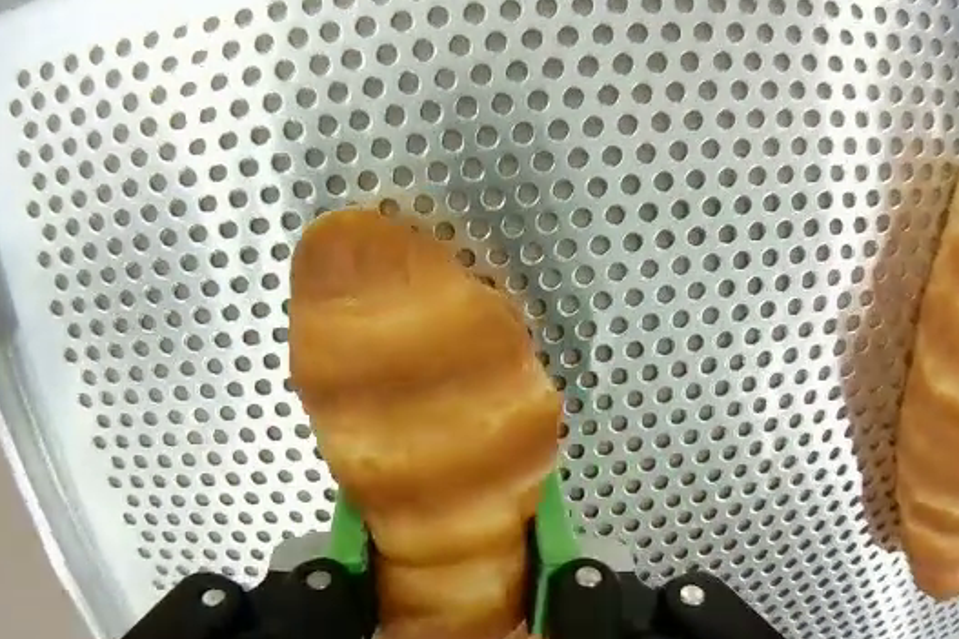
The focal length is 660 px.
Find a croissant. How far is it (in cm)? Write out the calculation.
Location: (430, 397)
Edge pixels: (340, 488), (560, 420)
Apparent size = √((560 - 340)² + (488 - 420)²) = 230 px
Physical size ≈ 4.2 cm
Depth = focal length · physical size / apparent size = 660 · 4.2 / 230 = 12.1 cm
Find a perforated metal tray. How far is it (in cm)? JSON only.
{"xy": [685, 97], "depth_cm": 14.1}
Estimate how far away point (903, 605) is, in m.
0.200
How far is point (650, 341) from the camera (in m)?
0.162
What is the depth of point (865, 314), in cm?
15.9
